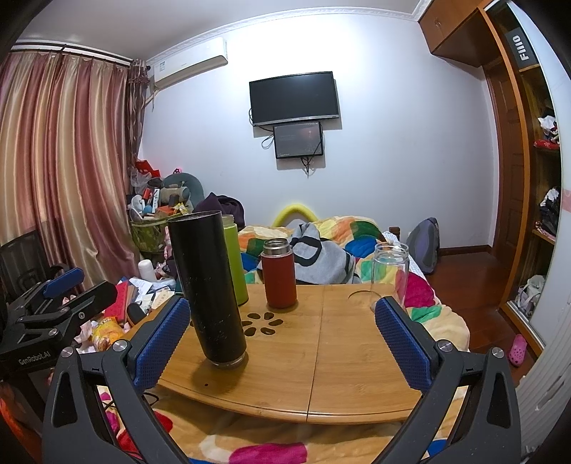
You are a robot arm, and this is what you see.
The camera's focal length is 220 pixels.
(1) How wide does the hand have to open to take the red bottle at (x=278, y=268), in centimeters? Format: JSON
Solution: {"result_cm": 5.9}
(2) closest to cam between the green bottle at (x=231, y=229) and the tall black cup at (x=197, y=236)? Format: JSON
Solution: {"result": "tall black cup"}
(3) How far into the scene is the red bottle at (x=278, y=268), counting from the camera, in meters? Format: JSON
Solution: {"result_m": 0.403}
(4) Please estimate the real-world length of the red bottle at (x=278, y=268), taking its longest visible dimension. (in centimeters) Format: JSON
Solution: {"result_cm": 13.8}
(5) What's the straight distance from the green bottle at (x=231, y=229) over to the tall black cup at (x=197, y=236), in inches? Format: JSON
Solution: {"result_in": 8.4}
